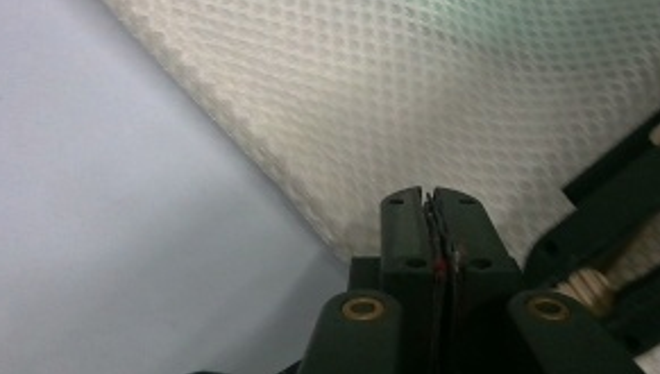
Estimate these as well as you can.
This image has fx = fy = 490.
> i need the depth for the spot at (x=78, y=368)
roughly 102 mm
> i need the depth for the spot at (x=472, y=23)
roughly 136 mm
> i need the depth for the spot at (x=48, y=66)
roughly 133 mm
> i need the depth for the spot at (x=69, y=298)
roughly 108 mm
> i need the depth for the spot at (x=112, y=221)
roughly 116 mm
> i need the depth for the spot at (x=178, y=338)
roughly 105 mm
